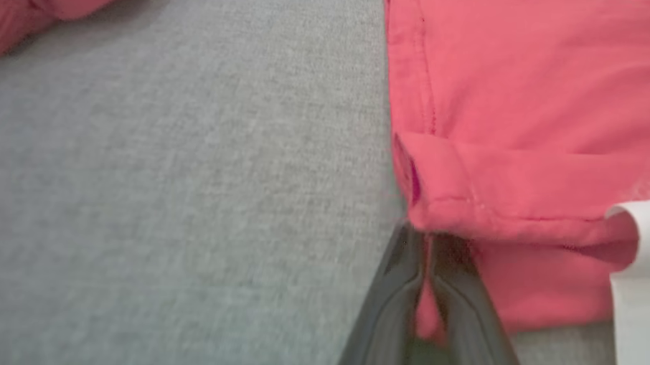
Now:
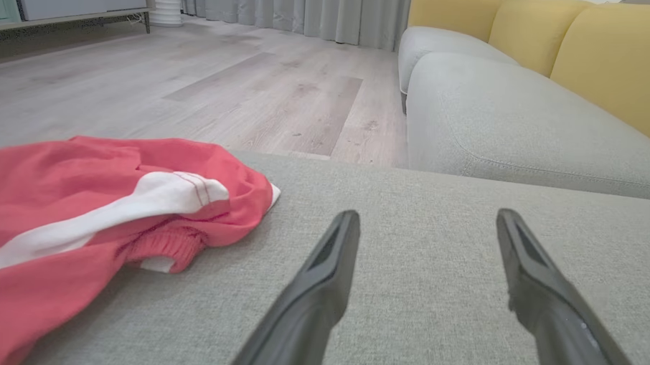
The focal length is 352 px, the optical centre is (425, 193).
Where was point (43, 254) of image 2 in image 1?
out of view
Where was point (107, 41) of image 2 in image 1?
out of view
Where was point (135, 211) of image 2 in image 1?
out of view
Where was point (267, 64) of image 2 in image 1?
out of view
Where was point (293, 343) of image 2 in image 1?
on the gripper
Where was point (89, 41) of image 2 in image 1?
out of view
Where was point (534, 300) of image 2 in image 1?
on the gripper
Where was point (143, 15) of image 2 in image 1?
out of view
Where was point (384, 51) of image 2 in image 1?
out of view
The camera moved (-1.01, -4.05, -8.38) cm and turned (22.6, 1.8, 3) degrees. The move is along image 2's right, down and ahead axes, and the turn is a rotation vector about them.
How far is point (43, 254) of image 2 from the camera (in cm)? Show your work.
Same point in image 1: out of view, so can't triangulate
Depth: about 16.0 cm
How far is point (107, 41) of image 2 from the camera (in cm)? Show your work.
Same point in image 1: out of view, so can't triangulate
Depth: about 195.0 cm
